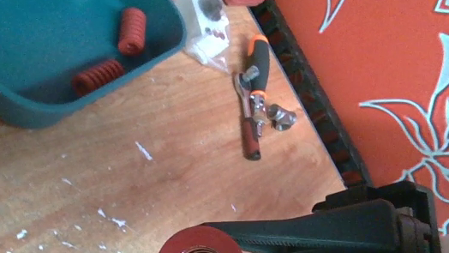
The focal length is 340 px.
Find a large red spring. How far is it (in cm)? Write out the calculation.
Location: (101, 74)
Opposite edges: (74, 88), (120, 64)
Span in the image = √((120 - 74)² + (88 - 64)²) = 52 px
True span ≈ 5.6 cm
Depth = focal length · true span / span in the image = 340 · 5.6 / 52 = 36.6 cm
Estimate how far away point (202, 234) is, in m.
0.113
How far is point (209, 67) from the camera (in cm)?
50.5
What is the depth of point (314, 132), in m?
0.641
